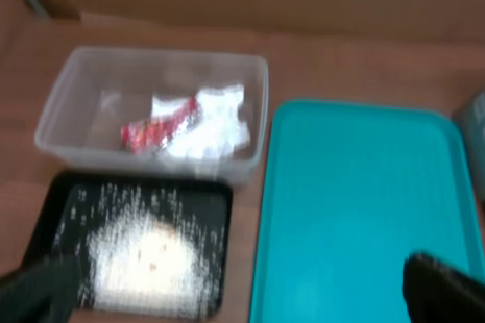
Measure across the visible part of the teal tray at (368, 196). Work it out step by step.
Real span ≈ 30.4 cm
Edge pixels: (261, 215), (476, 215)
Span in the image = 476 - 261 = 215 px
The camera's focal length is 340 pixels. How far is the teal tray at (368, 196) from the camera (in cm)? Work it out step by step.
Distance from the camera = focal length · real span / span in the image = 340 · 30.4 / 215 = 48.1 cm
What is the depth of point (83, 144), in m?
0.56
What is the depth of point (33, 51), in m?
0.68
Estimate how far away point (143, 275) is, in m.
0.46
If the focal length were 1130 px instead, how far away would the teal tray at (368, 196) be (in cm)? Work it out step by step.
Distance from the camera = focal length · real span / span in the image = 1130 · 30.4 / 215 = 159.8 cm
